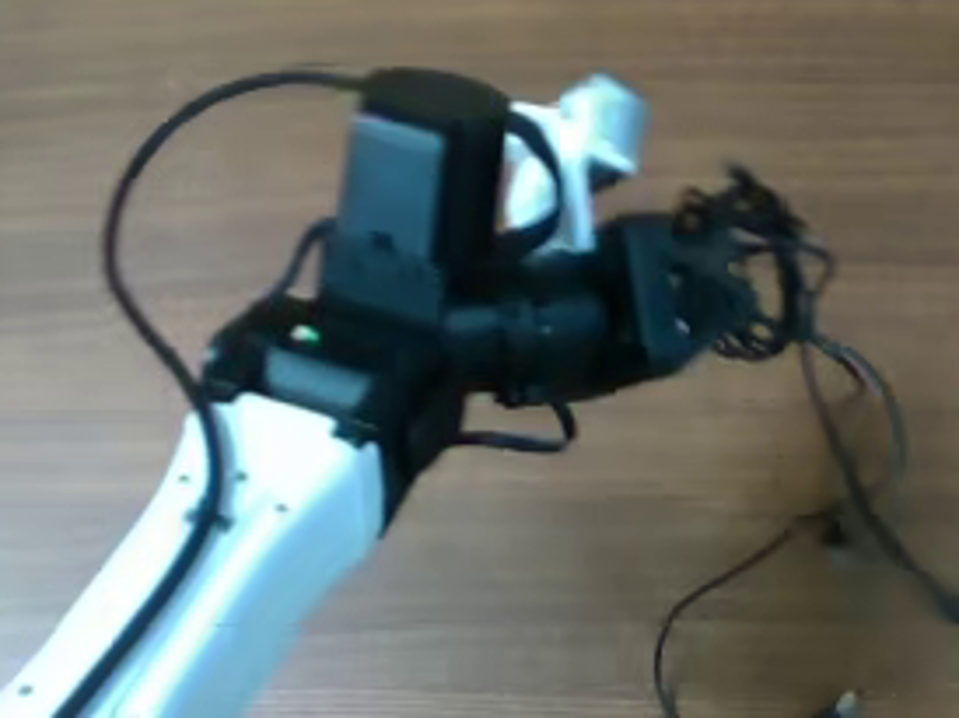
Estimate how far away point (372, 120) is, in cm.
57.1
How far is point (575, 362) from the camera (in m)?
0.677
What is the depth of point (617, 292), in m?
0.673
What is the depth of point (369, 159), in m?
0.576
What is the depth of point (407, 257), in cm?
59.1
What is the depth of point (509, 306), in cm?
64.8
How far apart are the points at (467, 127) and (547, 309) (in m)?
0.095
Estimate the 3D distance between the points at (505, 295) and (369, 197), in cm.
8.2
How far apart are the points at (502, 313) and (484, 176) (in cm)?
6.3
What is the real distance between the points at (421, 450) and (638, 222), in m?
0.153
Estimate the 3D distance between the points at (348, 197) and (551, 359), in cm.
11.7
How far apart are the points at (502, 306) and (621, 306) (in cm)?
5.4
